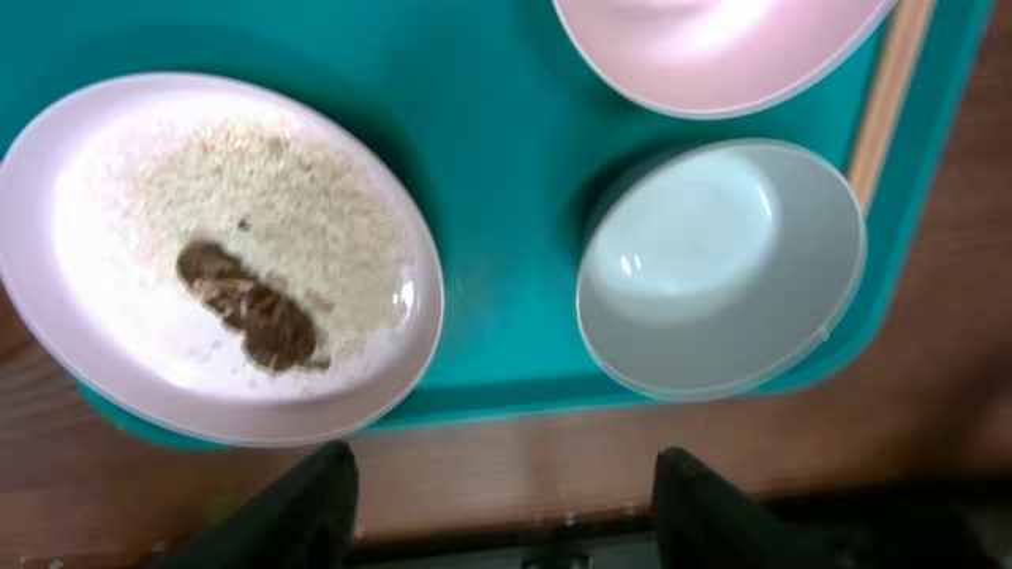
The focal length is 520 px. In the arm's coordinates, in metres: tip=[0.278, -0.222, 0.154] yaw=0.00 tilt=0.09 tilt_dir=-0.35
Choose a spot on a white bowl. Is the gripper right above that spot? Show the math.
White bowl: pixel (124, 345)
Spot straight below the gripper: (480, 200)
Offset right in the picture ≈ -0.176 m
Offset up in the picture ≈ -0.070 m
Picture right, in the arm's axes = (cos(yaw), sin(yaw)) = (cos(0.00), sin(0.00)) = (1.000, 0.000)
Picture up, in the arm's axes = (-sin(yaw), cos(yaw)) = (0.000, 1.000)
Move = offset right × picture right + offset up × picture up = -0.176 × (1.000, 0.000) + (-0.070) × (0.000, 1.000) = (-0.176, -0.070) m
New position = tip + move = (0.278, -0.222) + (-0.176, -0.070) = (0.102, -0.292) m
Distance to move = √((-0.176)² + (-0.070)²) = 0.189 m
Lined up (within 0.02 m)? 0.189 ≥ 0.02, so no
